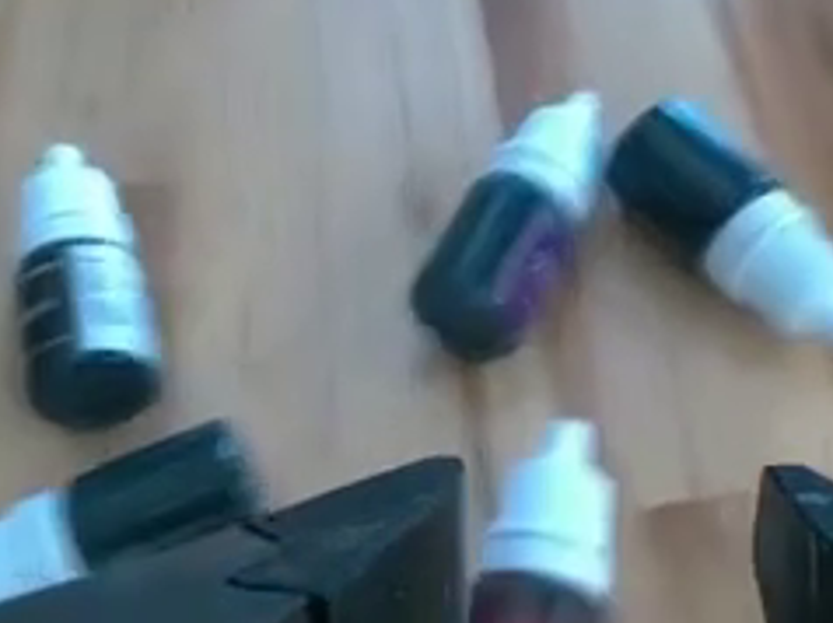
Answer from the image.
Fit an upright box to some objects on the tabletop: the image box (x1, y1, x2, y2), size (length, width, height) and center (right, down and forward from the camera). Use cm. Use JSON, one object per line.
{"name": "small dropper bottle", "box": [14, 144, 161, 430], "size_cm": [4.5, 1.9, 1.7], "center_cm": [-4.9, -0.3, 18.0]}
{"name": "small dropper bottle", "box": [410, 91, 602, 360], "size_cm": [4.8, 1.7, 1.7], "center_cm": [1.8, -1.1, 17.7]}

